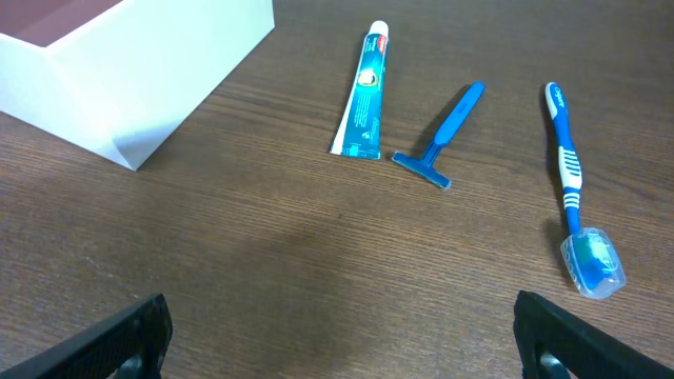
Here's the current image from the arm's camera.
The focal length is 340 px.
- Q: distance between the surface at (62, 355) and the toothpaste tube at (359, 90) in millimetres?
- approx 235 millimetres
- Q: distance between the surface at (67, 113) and the surface at (288, 112) in millimetres?
- approx 138 millimetres
- Q: distance between the surface at (671, 255) and the surface at (529, 328) in millimetres?
- approx 208 millimetres
- Q: distance between the surface at (309, 239) and the surface at (569, 144) in millimetres?
- approx 200 millimetres
- Say the depth of the surface at (288, 112). (Unit: millimetres)
- The camera is 266 millimetres from the surface at (288, 112).
